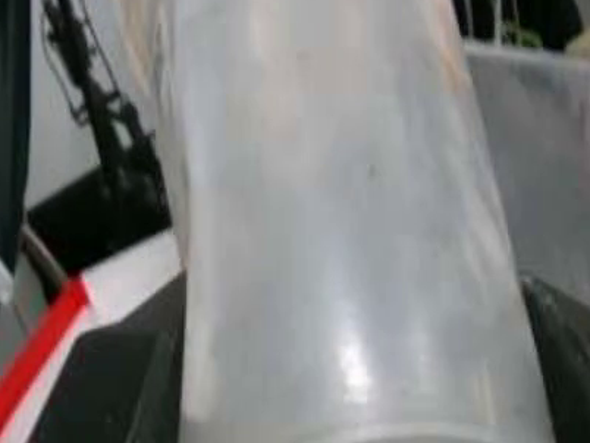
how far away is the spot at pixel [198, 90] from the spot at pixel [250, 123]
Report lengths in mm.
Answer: 15 millimetres
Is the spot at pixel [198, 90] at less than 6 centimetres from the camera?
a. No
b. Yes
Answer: a
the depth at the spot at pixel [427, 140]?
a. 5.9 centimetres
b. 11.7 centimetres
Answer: b
